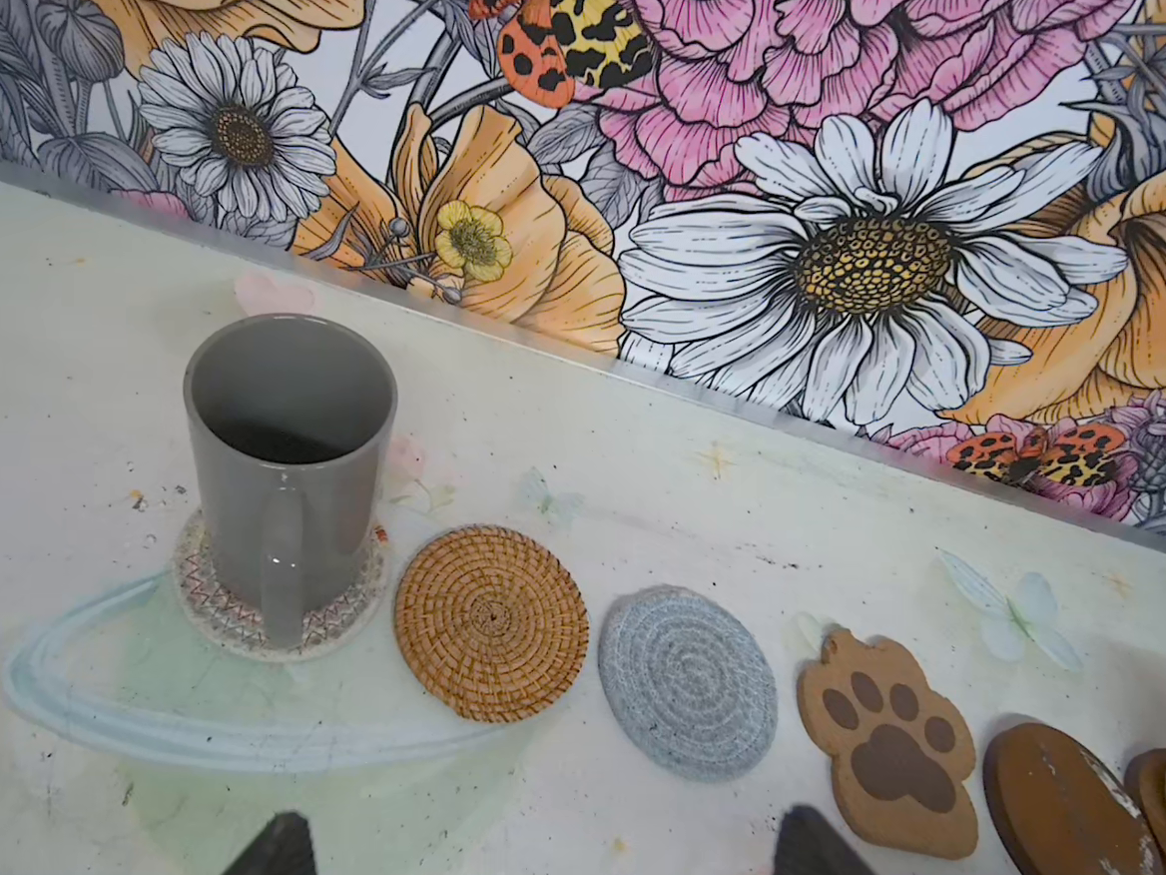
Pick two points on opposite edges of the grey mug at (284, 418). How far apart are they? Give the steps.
True span ≈ 13.0 cm
Endpoints: (248, 606), (305, 314)
Span in the image = √((305 − 248)² + (606 − 314)²) = 298 px
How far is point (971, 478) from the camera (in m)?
0.621
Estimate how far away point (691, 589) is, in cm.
42.8
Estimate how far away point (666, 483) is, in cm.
47.8
